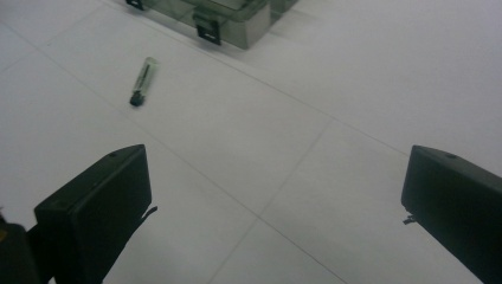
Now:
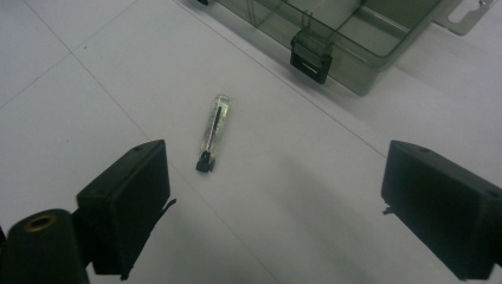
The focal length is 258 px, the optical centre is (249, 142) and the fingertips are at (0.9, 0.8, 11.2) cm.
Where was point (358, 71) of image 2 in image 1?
[237, 30]
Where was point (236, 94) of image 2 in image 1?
[162, 59]
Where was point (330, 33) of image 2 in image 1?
[211, 4]
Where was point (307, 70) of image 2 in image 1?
[209, 38]
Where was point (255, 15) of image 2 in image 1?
[176, 14]
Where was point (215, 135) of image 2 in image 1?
[144, 82]
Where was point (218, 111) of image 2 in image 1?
[147, 67]
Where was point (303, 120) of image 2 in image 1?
[208, 68]
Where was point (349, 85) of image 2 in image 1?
[238, 44]
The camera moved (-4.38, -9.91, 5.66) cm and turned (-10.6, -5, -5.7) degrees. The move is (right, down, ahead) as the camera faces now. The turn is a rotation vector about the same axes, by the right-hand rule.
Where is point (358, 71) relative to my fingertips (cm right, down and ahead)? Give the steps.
Same point in image 1: (237, 30)
Lens distortion: small
Without the rotation = (237, 30) rotated by (10.6, 5, 5.7) degrees = (274, -32)
Parallax in y = -32 - 71 = -103 px
Pixels from centre = -32 - 142 = -174 px
Depth = (focal length · move down - pixels from centre · move ahead) / parallax = (258 · (-9.91) - (-174) · 5.66) / (-103) = (-2556.78 - (-984.84)) / (-103) = -1571.94 / (-103) = 15.3 cm
Right of the camera = (x - centre x) · depth / focal length = (358 - 249) · 15.3 / 258 = 6.5 cm
Down from the camera = (y - centre y) · depth / focal length = (71 - 142) · 15.3 / 258 = -4.2 cm
Offset = (right, down, depth) - fingertips = (6.5, -4.2, 15.3) - (0.9, 0.8, 11.2) = (5.6, -5.0, 4.1) cm
Between the fingers? no
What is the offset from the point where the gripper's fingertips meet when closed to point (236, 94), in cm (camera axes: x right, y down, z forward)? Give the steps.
Same point in image 1: (162, 59)
Lens distortion: small
Without the rotation = (162, 59) rotated by (10.6, 5, 5.7) degrees = (192, -3)
Parallax in y = -3 - 94 = -97 px
Pixels from centre = -3 - 142 = -145 px
Depth = (focal length · move down - pixels from centre · move ahead) / parallax = (258 · (-9.91) - (-145) · 5.66) / (-97) = (-2556.78 - (-820.7)) / (-97) = -1736.08 / (-97) = 17.9 cm
Right of the camera = (x - centre x) · depth / focal length = (236 - 249) · 17.9 / 258 = -0.9 cm
Down from the camera = (y - centre y) · depth / focal length = (94 - 142) · 17.9 / 258 = -3.3 cm
Offset = (right, down, depth) - fingertips = (-0.9, -3.3, 17.9) - (0.9, 0.8, 11.2) = (-1.8, -4.1, 6.7) cm
Between the fingers? no
